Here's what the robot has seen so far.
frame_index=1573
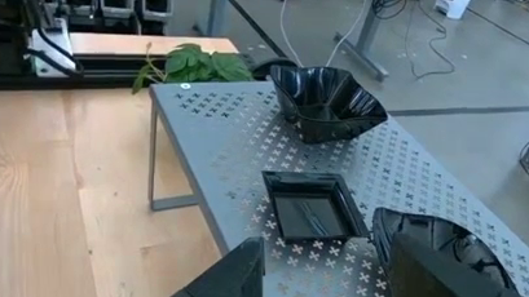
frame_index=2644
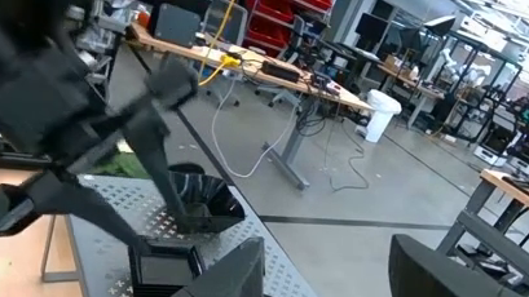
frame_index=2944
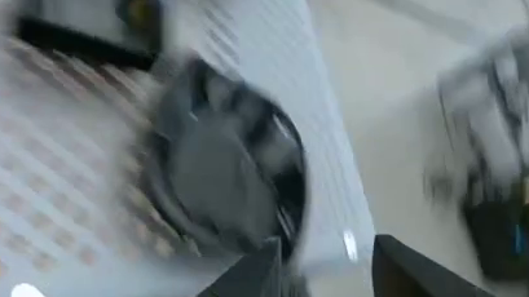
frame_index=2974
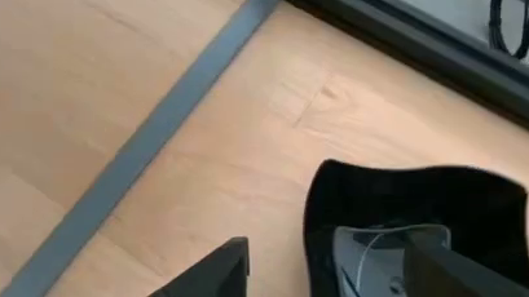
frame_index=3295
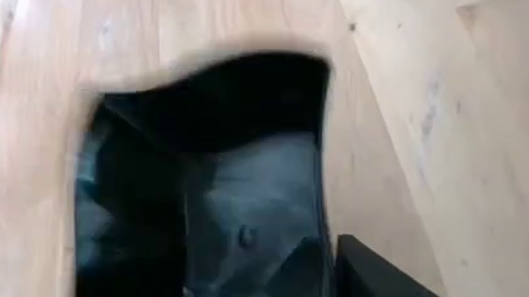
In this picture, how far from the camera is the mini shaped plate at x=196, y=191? 16.4 cm
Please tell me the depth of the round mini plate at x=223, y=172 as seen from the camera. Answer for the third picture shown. 19.3 cm
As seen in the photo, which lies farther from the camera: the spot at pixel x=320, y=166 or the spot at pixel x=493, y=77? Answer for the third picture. the spot at pixel x=493, y=77
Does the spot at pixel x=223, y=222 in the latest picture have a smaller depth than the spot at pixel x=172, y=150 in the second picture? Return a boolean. true
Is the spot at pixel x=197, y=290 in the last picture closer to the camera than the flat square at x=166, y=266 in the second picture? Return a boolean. true
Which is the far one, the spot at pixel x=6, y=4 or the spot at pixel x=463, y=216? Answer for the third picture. the spot at pixel x=463, y=216
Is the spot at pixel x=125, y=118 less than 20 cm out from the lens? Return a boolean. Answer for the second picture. false
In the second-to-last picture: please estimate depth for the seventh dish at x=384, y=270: 17.2 cm
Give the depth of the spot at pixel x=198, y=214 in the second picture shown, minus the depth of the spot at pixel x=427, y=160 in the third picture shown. -170.2 cm
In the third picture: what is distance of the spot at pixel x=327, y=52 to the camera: 203.2 cm
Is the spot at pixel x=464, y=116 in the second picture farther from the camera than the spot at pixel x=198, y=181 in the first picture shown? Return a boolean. true
